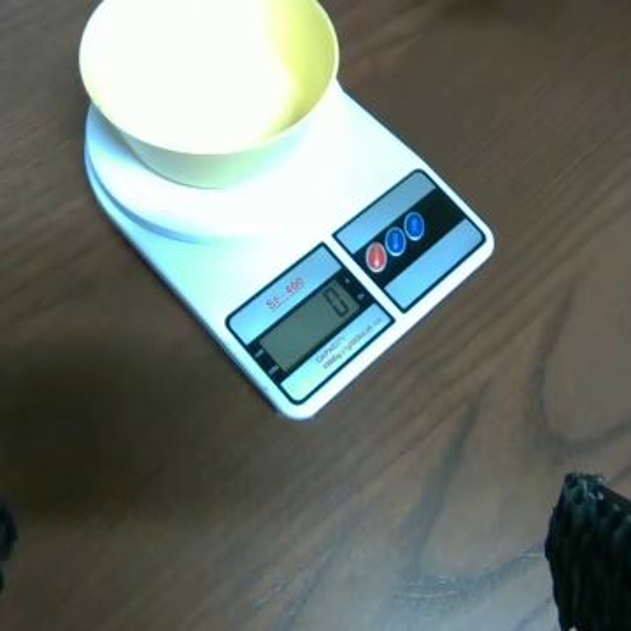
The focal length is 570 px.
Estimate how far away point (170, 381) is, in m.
0.29
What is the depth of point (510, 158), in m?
0.35
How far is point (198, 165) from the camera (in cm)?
25.3
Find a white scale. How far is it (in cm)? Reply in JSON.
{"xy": [309, 256], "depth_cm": 29.1}
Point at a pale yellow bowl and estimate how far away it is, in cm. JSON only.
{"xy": [207, 70], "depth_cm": 30.0}
